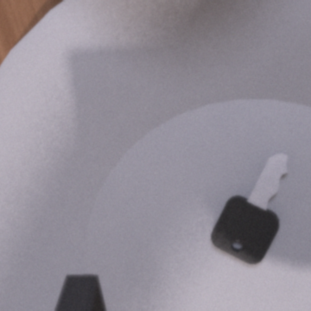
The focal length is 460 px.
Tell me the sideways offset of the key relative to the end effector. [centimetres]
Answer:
Right: 0.8 cm.
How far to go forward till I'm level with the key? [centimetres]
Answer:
4.0 cm.
